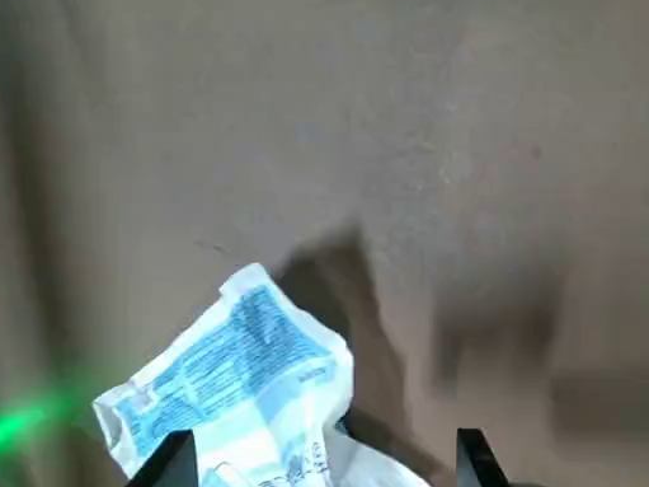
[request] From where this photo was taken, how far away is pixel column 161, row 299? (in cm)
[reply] ~27.2 cm
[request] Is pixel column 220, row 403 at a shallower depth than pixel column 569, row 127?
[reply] no
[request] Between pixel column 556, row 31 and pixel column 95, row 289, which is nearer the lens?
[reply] pixel column 556, row 31
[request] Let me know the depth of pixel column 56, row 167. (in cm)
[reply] ~30.3 cm
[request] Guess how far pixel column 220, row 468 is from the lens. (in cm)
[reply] ~24.1 cm
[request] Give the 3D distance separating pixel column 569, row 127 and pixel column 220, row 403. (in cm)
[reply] ~18.2 cm
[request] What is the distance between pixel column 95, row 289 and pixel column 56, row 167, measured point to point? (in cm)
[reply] ~7.7 cm
